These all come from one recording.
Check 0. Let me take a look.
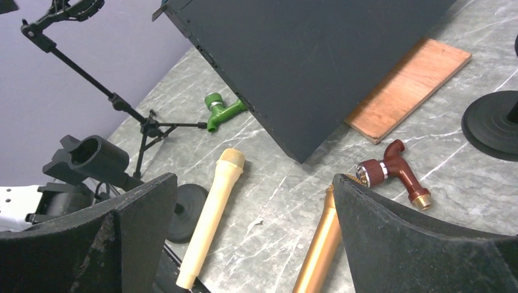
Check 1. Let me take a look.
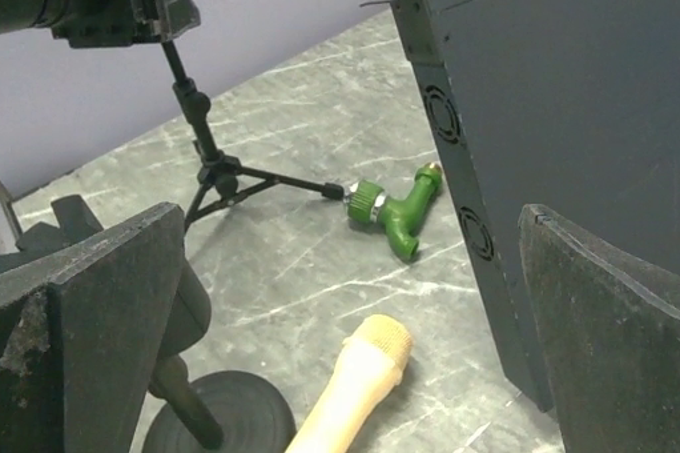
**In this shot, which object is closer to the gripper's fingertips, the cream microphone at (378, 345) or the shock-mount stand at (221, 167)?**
The cream microphone.

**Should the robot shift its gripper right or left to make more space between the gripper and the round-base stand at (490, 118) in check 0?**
Left.

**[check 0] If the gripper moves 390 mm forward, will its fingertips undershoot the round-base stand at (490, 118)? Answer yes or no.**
No.

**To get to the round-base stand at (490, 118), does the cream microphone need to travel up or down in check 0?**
Up.

